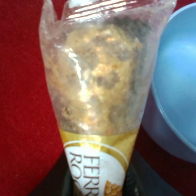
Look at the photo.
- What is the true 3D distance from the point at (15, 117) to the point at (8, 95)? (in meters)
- 0.018 meters or so.
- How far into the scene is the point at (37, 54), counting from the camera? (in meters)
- About 0.200 meters.
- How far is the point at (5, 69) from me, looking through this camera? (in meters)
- Approximately 0.192 meters.
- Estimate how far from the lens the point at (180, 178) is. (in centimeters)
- Around 19.7 centimeters.
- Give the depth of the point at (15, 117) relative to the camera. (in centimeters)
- Roughly 18.4 centimeters.
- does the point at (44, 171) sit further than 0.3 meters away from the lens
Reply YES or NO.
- NO
